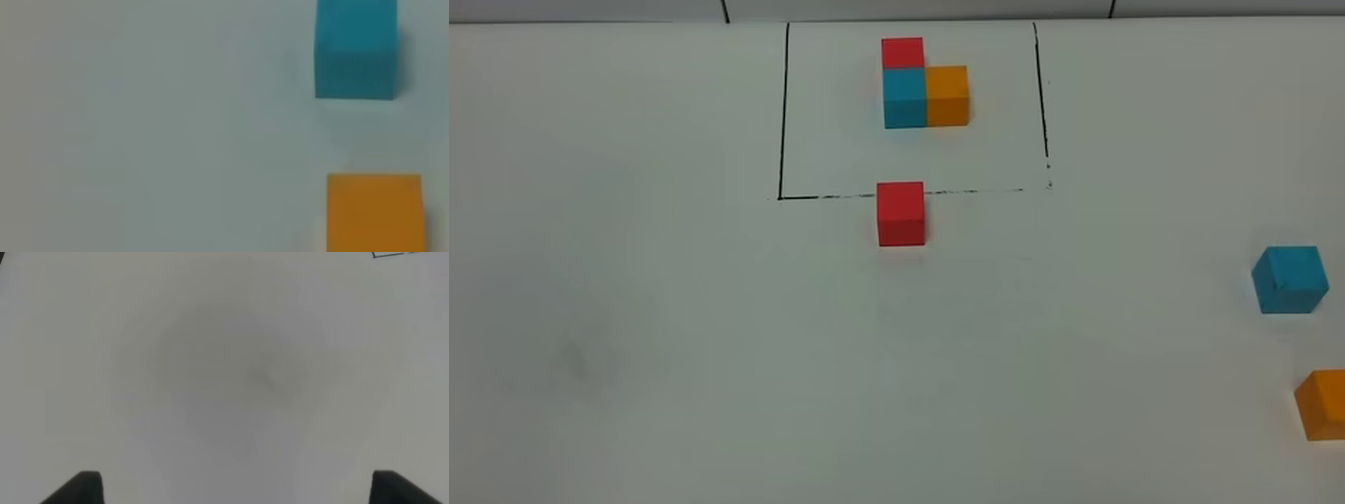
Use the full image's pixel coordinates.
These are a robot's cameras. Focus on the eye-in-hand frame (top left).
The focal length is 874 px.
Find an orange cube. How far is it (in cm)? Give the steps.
Pixel: (374, 233)
Edge pixels: (327, 236), (426, 236)
Size in pixels = 426 - 327 = 99 px
Real size ≈ 4.0 cm
Depth = focal length × real size / size in pixels = 874 × 4.0 / 99 = 35.3 cm
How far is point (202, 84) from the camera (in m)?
0.446
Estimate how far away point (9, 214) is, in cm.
39.7
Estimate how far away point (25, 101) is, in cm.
43.6
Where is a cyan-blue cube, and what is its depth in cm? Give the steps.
Pixel: (357, 43)
Edge pixels: (316, 42), (399, 45)
Size in pixels = √((399 - 316)² + (45 - 42)²) = 83 px
Real size ≈ 3.9 cm
Depth = focal length × real size / size in pixels = 874 × 3.9 / 83 = 41.1 cm
